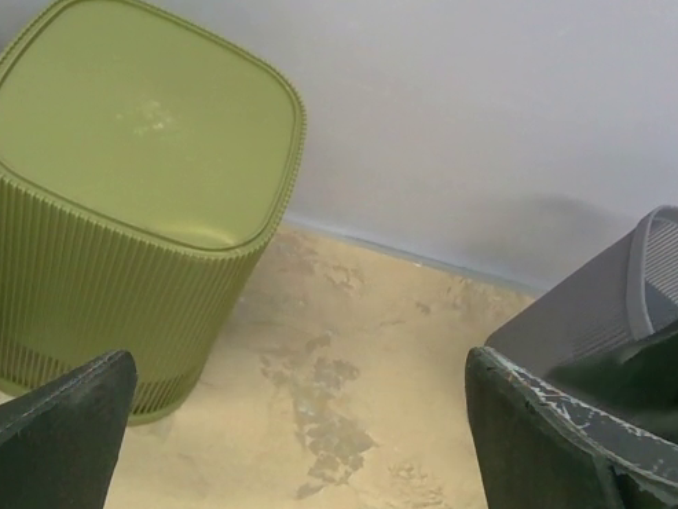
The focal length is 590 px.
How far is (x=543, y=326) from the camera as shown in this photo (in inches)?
27.49

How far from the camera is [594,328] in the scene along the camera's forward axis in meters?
0.60

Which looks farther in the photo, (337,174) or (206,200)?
(337,174)

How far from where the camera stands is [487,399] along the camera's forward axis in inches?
5.15

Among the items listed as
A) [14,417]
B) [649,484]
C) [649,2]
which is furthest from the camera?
[649,2]

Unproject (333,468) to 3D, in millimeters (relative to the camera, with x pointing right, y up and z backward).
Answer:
(-6, -236, -650)

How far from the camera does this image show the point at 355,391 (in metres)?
0.71

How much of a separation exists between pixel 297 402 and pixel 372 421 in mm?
96

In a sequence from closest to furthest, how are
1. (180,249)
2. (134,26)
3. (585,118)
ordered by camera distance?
1. (180,249)
2. (134,26)
3. (585,118)

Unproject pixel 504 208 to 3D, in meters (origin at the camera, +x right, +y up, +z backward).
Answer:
(0.218, 0.061, -0.785)

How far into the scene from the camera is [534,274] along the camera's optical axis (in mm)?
922

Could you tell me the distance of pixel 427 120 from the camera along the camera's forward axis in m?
0.66

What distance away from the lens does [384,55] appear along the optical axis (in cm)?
58.3

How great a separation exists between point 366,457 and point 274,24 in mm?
471

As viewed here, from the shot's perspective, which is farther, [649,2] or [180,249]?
[649,2]

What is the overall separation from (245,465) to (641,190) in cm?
58.9

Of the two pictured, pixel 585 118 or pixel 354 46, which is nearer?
pixel 354 46

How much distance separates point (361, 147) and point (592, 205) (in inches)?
12.87

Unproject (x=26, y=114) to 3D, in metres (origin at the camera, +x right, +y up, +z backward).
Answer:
(-0.188, 0.084, -0.353)

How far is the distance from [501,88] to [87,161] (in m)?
0.43

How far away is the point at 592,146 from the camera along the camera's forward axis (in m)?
0.69

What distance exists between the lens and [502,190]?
75.6 cm

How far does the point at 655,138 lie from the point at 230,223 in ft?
1.77
